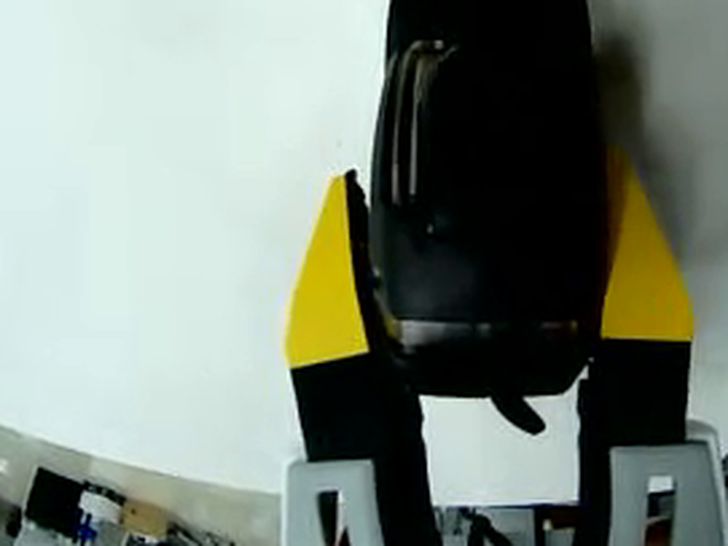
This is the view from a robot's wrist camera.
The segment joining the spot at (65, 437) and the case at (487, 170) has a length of 59 centimetres.
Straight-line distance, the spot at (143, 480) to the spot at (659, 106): 370 centimetres.
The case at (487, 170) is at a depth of 9 centimetres.
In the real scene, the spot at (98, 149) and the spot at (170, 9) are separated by 7 centimetres, point to point.
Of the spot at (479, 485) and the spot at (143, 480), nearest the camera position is the spot at (479, 485).
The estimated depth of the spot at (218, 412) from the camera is 37 centimetres.
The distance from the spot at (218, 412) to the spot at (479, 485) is 20 centimetres.
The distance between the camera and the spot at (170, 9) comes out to 15 centimetres.
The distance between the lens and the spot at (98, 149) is 20 centimetres.
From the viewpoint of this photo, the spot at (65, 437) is 53 centimetres away.
